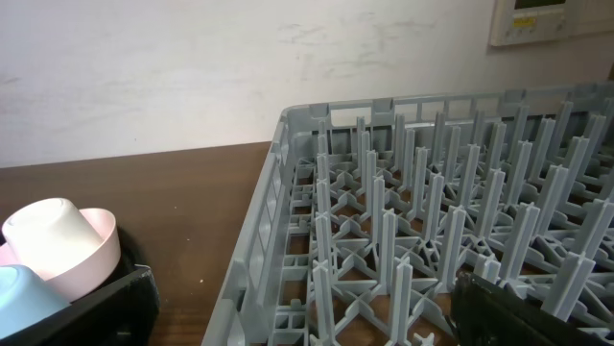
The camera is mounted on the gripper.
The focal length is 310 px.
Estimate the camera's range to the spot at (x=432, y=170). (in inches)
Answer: 17 inches
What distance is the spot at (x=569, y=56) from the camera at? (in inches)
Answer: 21 inches
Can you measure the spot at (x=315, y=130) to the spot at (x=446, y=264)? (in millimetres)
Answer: 282 millimetres
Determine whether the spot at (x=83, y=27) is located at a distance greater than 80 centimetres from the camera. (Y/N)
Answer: N
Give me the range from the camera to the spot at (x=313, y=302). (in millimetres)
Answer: 266 millimetres
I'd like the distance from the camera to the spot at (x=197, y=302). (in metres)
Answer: 0.30 metres
